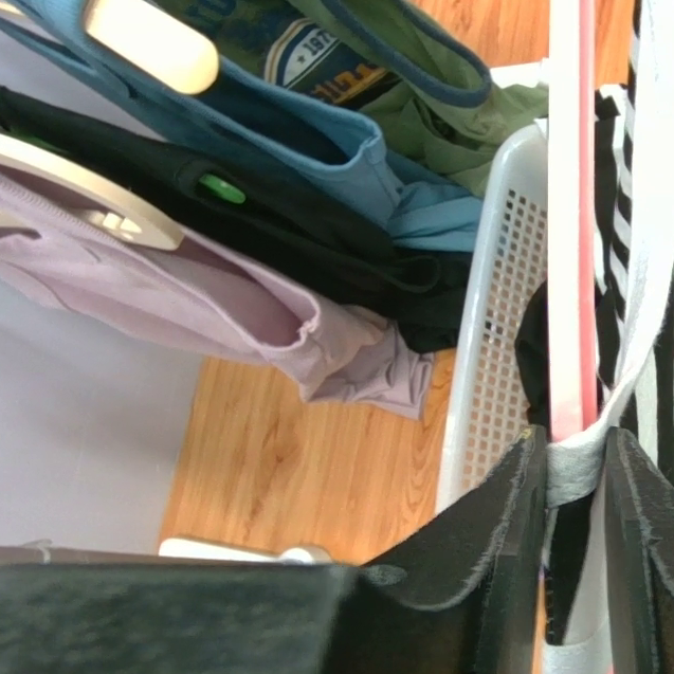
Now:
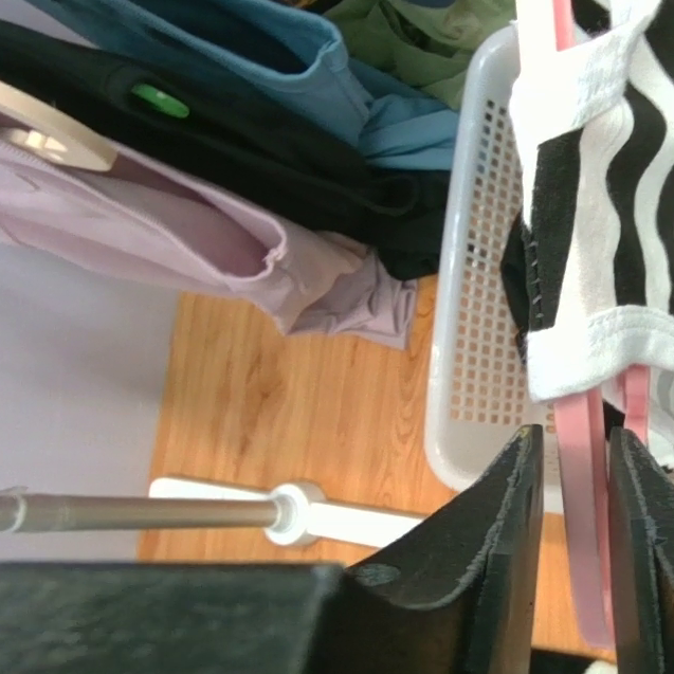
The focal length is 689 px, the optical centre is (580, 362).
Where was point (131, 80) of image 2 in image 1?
[200, 172]
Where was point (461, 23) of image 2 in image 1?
[488, 120]
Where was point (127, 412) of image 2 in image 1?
[144, 471]
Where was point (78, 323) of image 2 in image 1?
[107, 384]
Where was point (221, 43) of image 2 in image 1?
[273, 137]
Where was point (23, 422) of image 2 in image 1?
[46, 478]
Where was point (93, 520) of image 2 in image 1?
hidden
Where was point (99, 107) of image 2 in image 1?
[167, 193]
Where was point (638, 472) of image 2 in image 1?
on the gripper
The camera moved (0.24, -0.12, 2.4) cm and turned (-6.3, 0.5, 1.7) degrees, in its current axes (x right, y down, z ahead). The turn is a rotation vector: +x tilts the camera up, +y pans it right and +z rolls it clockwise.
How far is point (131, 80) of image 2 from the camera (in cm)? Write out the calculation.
Same point in image 1: (200, 172)
Lens distortion: small
With the camera's turn undone = (200, 172) rotated by (6.3, -0.5, -1.7) degrees = (171, 99)
Parallax in x = 171 - 131 = 40 px
Pixels from centre = 171 - 580 = -409 px
Depth = (focal length · move right - pixels from centre · move ahead) / parallax = (689 · 0.24 - (-409) · 2.4) / 40 = (165.36 - (-981.6)) / 40 = 1146.96 / 40 = 28.7 cm
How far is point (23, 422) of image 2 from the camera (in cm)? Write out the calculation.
Same point in image 1: (46, 478)
Lens distortion: too large to triangulate
Depth by eye ≈ 63.3 cm
